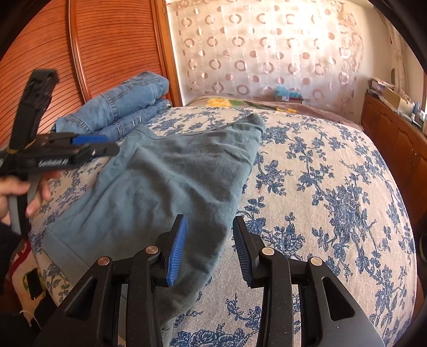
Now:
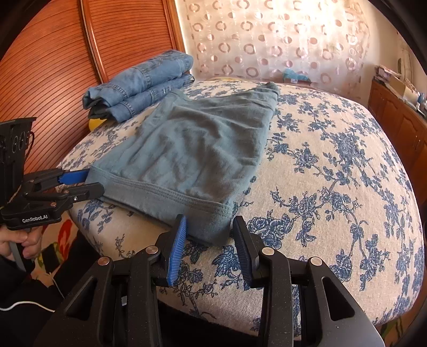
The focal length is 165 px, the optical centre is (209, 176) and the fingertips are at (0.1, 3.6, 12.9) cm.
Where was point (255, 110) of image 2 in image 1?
[225, 167]
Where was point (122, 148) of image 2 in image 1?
[75, 209]
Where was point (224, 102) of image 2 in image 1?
[191, 147]
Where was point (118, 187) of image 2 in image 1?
[69, 261]
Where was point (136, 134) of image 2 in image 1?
[93, 188]
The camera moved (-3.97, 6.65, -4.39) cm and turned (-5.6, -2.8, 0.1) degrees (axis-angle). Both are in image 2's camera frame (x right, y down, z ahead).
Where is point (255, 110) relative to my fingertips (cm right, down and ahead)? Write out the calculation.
Same point in image 1: (225, 167)
Lens distortion: too large to triangulate
Depth by eye ≈ 21.3 cm
Right of the camera ≈ 6.6 cm
Down from the camera ≈ -9.3 cm
Offset = (right, down, depth) - fingertips = (6.6, -9.3, 21.3) - (0.1, 3.6, 12.9) = (6.5, -12.9, 8.4) cm
Between the fingers? no
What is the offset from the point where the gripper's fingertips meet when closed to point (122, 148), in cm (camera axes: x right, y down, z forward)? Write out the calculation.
Same point in image 1: (75, 209)
Lens distortion: too large to triangulate
Depth by eye ≈ 21.0 cm
Right of the camera ≈ -12.4 cm
Down from the camera ≈ -4.1 cm
Offset = (right, down, depth) - fingertips = (-12.4, -4.1, 21.0) - (0.1, 3.6, 12.9) = (-12.5, -7.7, 8.1) cm
Between the fingers? no
